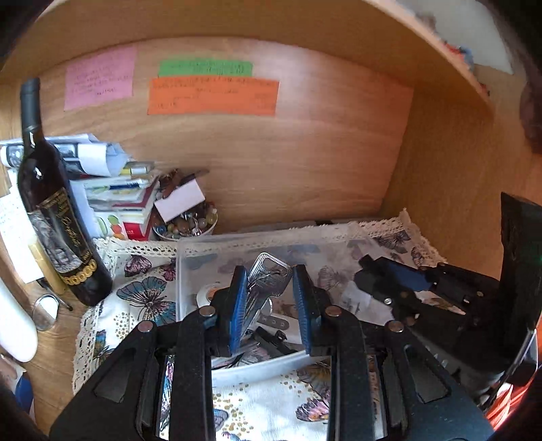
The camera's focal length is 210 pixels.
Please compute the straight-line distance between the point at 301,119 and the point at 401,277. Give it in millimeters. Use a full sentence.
As the crow flies, the point at 301,119 to the point at 401,277 is 291mm.
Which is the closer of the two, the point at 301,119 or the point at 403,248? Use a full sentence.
Of the point at 301,119 and the point at 403,248, the lower depth value goes to the point at 301,119.
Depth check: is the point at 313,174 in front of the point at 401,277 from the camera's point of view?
no
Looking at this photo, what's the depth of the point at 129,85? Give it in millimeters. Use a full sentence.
The range from the camera to the point at 129,85 is 214mm.
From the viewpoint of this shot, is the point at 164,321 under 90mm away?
no
